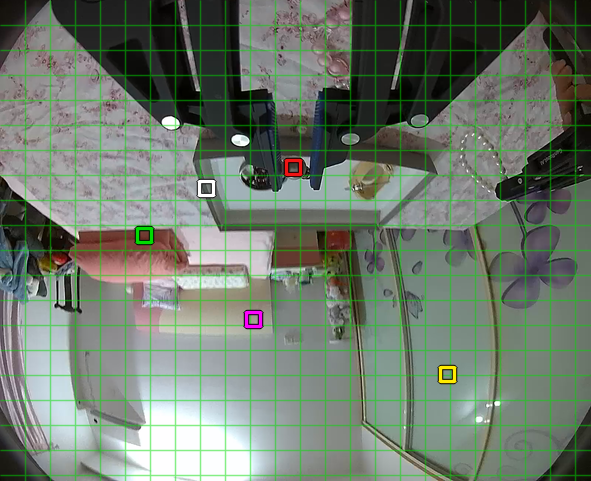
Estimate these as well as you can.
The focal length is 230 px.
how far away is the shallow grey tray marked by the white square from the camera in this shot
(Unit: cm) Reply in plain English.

From where the picture was taken, the shallow grey tray marked by the white square is about 29.4cm away.

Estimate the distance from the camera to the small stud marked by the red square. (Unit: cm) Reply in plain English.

The camera's distance to the small stud marked by the red square comes out to 11.8cm.

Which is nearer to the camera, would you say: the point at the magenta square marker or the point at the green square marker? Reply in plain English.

Between the point at the green square marker and the point at the magenta square marker, the nearer to the camera turns out to be the point at the green square marker.

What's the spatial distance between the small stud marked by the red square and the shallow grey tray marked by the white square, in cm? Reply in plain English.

The segment joining the small stud marked by the red square and the shallow grey tray marked by the white square has a length of 21.7cm.

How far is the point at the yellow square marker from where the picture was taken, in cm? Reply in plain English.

From where the picture was taken, the point at the yellow square marker is about 96.9cm away.

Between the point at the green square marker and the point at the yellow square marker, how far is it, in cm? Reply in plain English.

The Euclidean distance from the point at the yellow square marker to the point at the green square marker measures 190.4cm.

